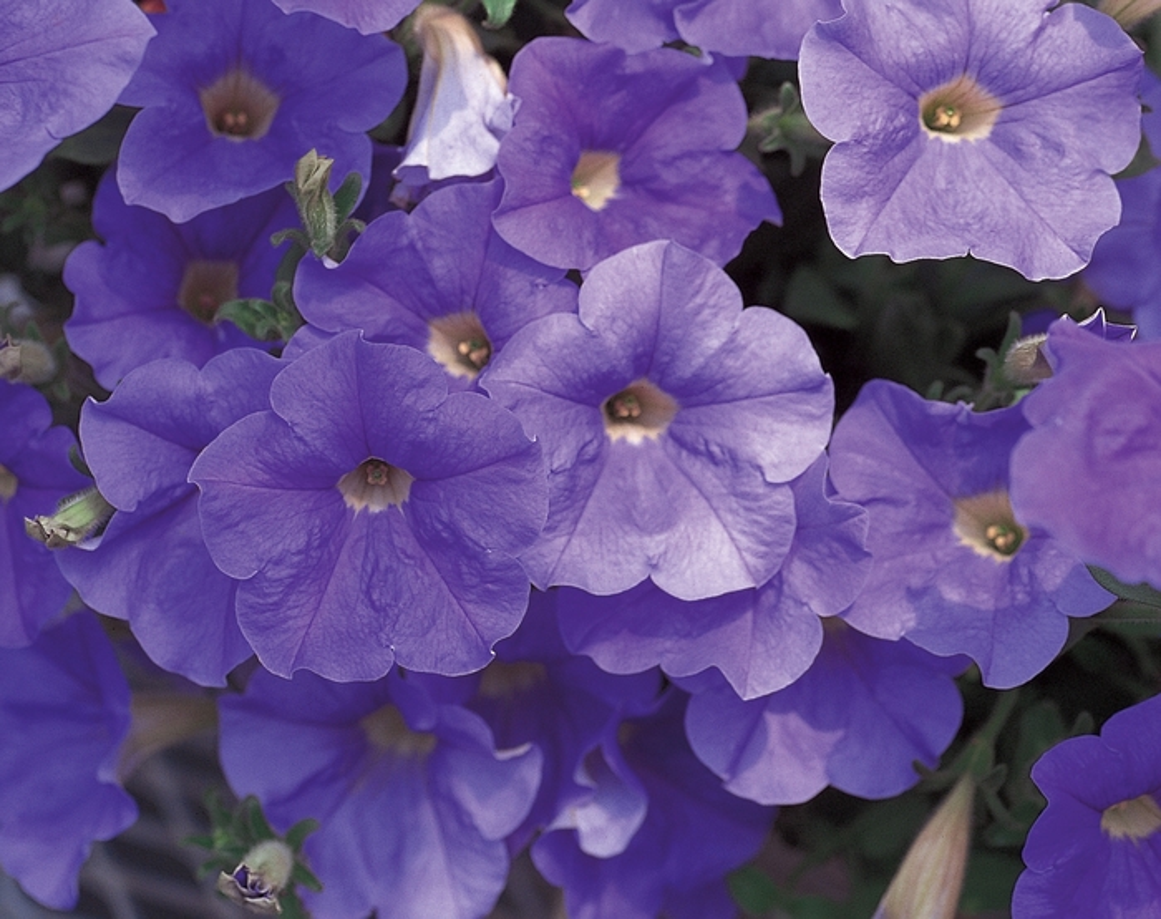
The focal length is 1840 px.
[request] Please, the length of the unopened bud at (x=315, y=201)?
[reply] 1.7 centimeters
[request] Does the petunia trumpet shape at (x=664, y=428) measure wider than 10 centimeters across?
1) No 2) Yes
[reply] 1) No
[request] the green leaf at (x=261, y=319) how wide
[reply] 0.7 centimeters
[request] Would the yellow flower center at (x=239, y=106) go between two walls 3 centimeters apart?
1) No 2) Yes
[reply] 2) Yes
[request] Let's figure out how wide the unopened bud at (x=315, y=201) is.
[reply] 0.6 centimeters
